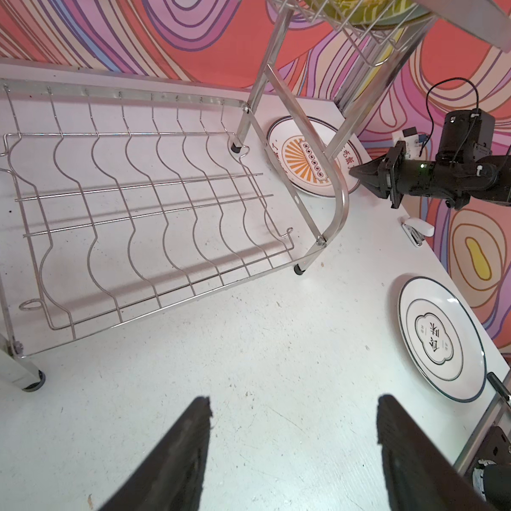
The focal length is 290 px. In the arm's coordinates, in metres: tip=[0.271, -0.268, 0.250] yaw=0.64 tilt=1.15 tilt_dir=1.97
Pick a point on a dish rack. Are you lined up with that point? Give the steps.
Dish rack: pixel (119, 176)
Where the gripper would land if lowered straight down: (170, 453)
Offset right in the image ≈ -0.130 m
Offset up in the image ≈ 0.278 m
Image right, in the arm's axes = (cos(yaw), sin(yaw)) = (cos(0.64), sin(0.64)) = (0.802, 0.597)
Image up, in the arm's axes = (-sin(yaw), cos(yaw)) = (-0.597, 0.802)
Move = offset right · image right + offset up · image up = -0.130 · (0.802, 0.597) + 0.278 · (-0.597, 0.802) = (-0.270, 0.145) m
Goal = tip + move = (0.271, -0.268) + (-0.270, 0.145) = (0.001, -0.123) m
Distance to move = √((-0.270)² + 0.145²) = 0.306 m
Lined up (within 0.02 m)? 0.306 ≥ 0.02, so no
